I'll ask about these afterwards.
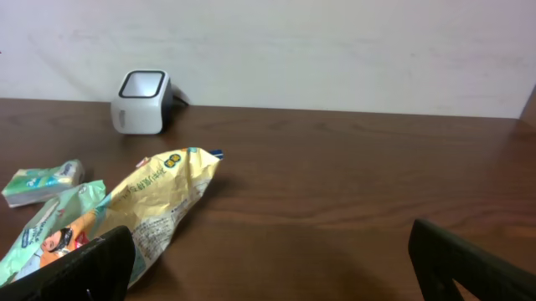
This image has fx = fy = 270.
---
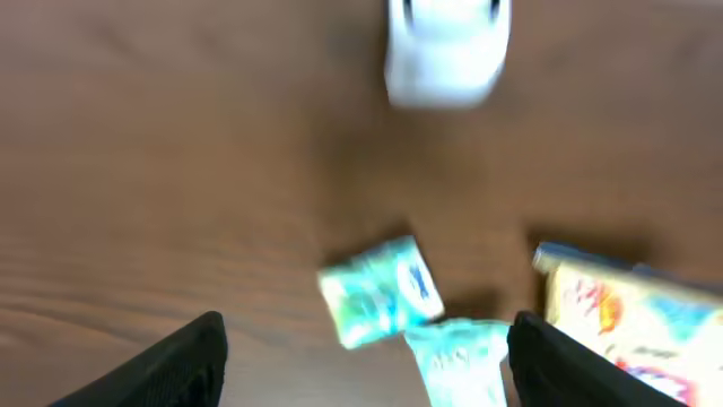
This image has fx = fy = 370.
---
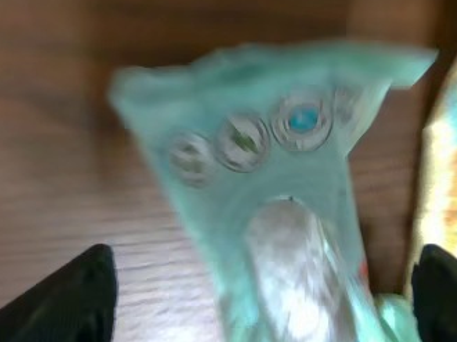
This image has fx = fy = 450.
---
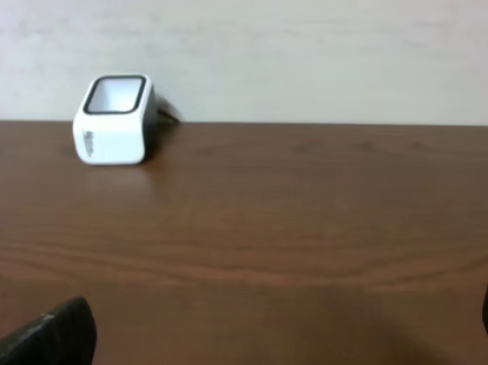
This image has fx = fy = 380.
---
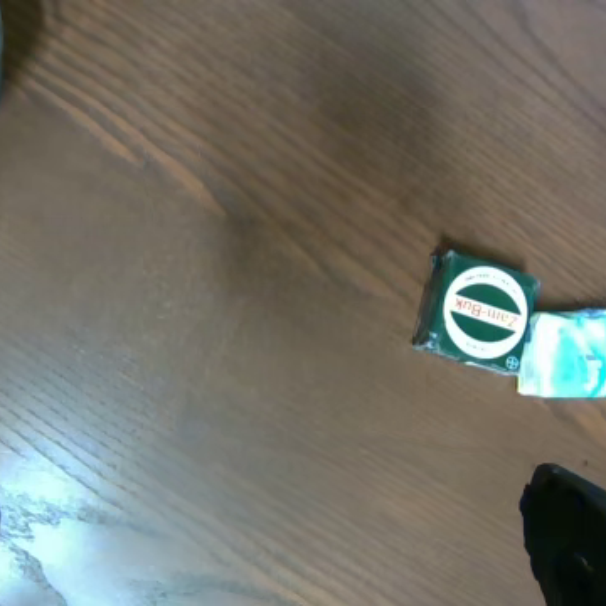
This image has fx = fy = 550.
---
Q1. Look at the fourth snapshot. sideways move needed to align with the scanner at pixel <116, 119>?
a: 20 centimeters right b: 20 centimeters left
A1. b

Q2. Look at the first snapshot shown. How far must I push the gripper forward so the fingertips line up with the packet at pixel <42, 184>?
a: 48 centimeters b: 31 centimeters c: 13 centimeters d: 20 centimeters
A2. d

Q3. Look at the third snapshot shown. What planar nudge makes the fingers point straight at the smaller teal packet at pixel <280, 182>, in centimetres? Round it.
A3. 1 centimeter right; 1 centimeter up

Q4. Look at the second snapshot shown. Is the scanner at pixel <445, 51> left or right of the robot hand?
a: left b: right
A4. b

